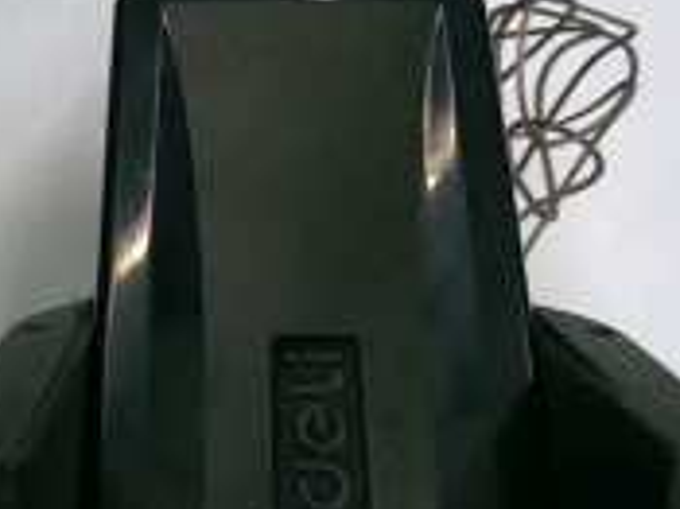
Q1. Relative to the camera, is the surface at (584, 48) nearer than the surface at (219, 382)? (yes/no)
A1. no

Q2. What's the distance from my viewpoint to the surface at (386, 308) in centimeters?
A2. 8.6 cm

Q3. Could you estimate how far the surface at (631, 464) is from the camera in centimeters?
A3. 7.2 cm

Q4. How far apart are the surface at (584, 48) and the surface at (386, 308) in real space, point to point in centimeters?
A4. 11.6 cm

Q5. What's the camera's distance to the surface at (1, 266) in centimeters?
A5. 15.0 cm

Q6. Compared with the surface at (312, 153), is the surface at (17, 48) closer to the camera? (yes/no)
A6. no

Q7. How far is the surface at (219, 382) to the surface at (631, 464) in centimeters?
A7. 3.7 cm

